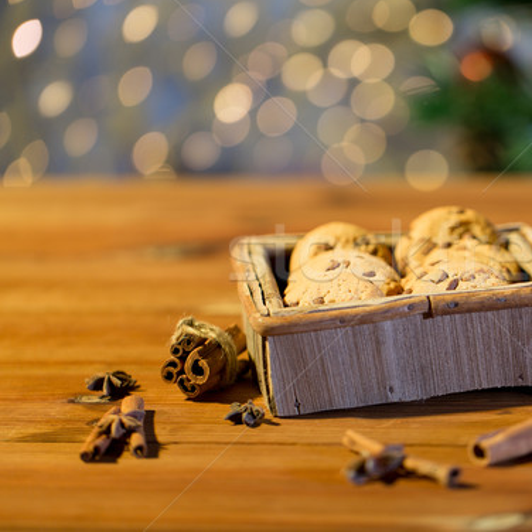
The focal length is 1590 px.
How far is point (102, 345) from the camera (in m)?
0.881
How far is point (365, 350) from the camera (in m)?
0.755
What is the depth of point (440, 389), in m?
0.773
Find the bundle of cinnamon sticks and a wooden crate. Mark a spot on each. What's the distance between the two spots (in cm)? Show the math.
Bundle of cinnamon sticks: pixel (204, 357), depth ≈ 78.7 cm
Wooden crate: pixel (408, 331), depth ≈ 75.8 cm
Offset in the image plane ≈ 10.2 cm
Depth offset = 78.7 − 75.8 = 2.9 cm
Straight-line distance = √(offset in the image plane² + depth offset²) = √(10.2² + 2.9²) = 10.6 cm
